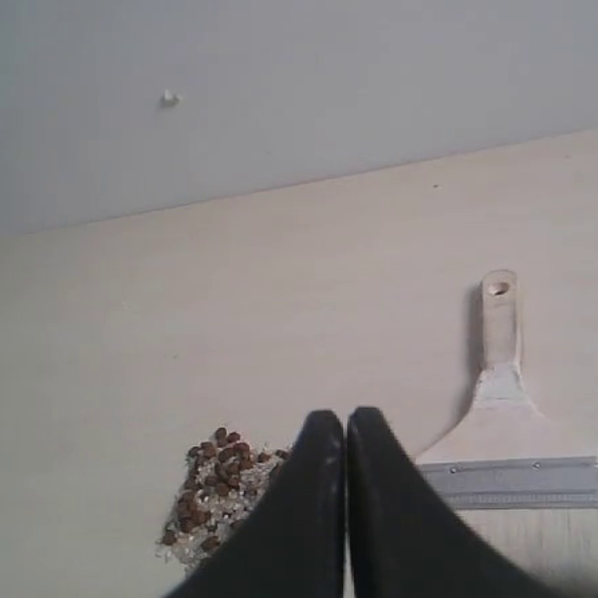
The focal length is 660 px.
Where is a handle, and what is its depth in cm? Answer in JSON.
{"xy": [502, 337], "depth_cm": 42.2}
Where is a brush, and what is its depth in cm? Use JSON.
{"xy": [519, 477], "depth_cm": 33.1}
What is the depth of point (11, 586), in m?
0.39
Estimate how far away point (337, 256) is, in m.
0.57
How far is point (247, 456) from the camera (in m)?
0.41
